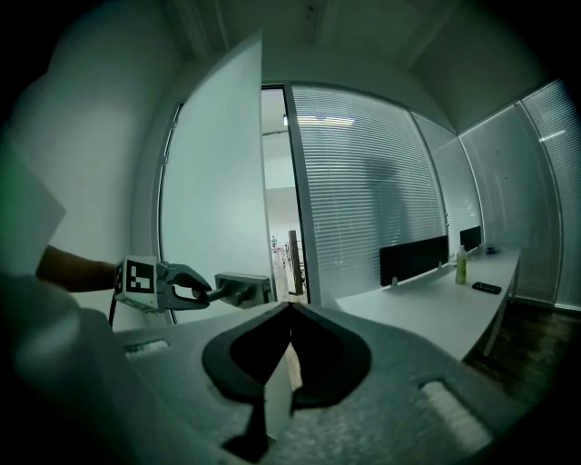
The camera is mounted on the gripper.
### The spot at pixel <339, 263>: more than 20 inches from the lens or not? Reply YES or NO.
YES

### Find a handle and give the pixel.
<243, 289>

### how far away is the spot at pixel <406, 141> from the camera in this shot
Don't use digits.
Thirty-one inches

